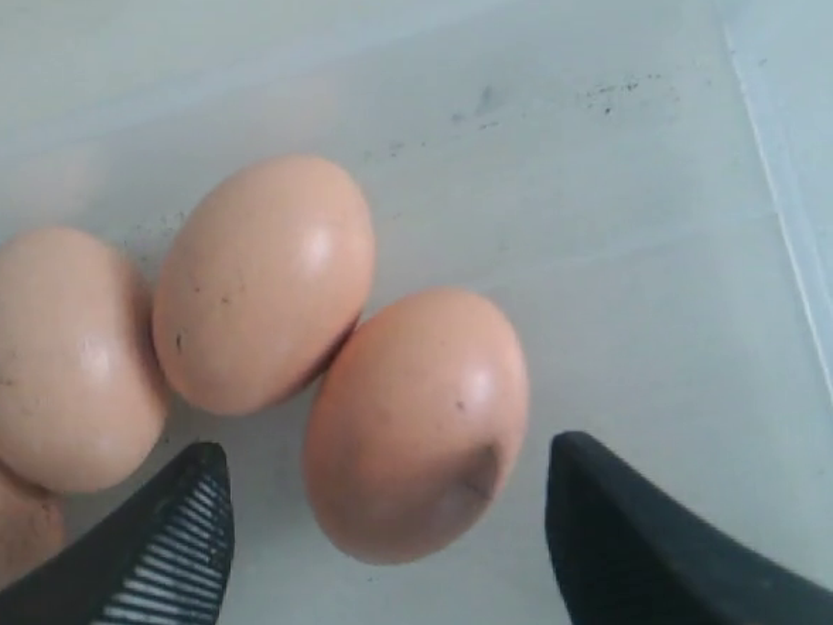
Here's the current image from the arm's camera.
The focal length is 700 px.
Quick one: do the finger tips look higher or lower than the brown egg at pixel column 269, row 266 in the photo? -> In the photo, the finger tips appear lower than the brown egg at pixel column 269, row 266.
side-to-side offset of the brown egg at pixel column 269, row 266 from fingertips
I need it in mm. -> Close to 21 mm left.
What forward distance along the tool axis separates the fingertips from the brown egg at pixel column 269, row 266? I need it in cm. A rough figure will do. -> 2 cm more.
